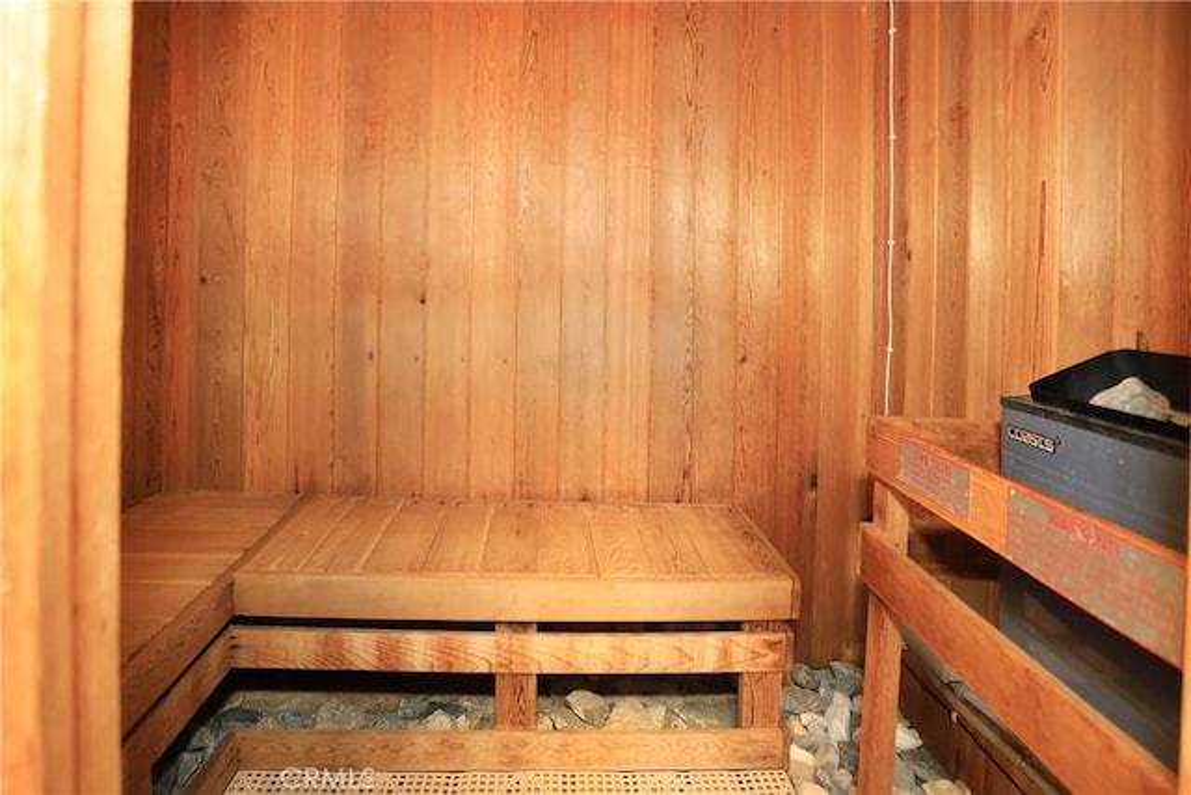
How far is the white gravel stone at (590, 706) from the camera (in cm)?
195.5
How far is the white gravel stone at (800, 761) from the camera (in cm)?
179.1
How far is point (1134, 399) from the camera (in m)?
1.019
